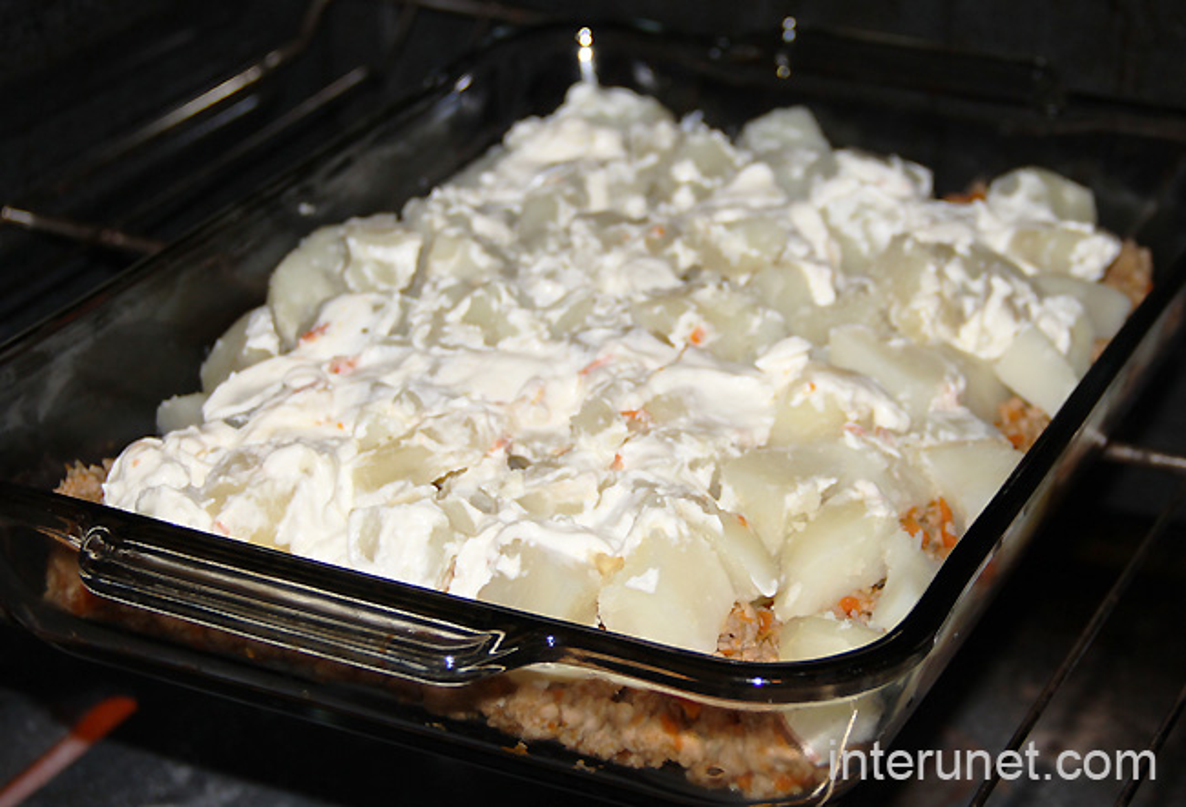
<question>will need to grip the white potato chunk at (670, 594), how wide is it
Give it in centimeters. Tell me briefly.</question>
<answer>Somewhere near 3.6 centimeters.</answer>
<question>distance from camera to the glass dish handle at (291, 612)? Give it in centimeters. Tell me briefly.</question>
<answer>About 52.0 centimeters from the camera.</answer>
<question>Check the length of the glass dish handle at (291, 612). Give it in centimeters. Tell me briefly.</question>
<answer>Estimated 11.3 centimeters.</answer>
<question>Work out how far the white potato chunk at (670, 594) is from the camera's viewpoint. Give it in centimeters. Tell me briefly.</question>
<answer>54.3 centimeters from the camera.</answer>
